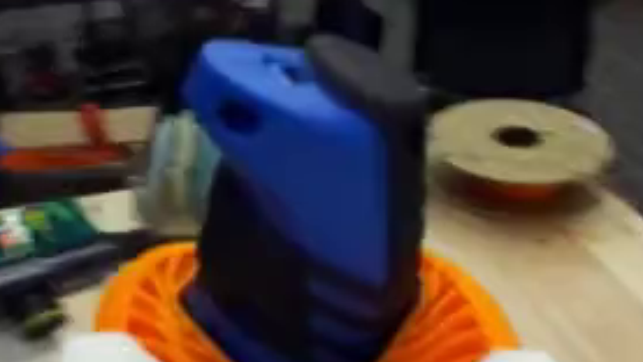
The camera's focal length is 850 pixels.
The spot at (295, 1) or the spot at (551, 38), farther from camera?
spot at (295, 1)
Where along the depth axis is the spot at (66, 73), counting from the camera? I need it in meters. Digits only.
2.73
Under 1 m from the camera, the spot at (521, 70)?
no
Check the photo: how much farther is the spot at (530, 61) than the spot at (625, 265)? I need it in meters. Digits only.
1.07
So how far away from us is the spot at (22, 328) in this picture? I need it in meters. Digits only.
0.32
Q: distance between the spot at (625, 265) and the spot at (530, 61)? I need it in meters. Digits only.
1.14
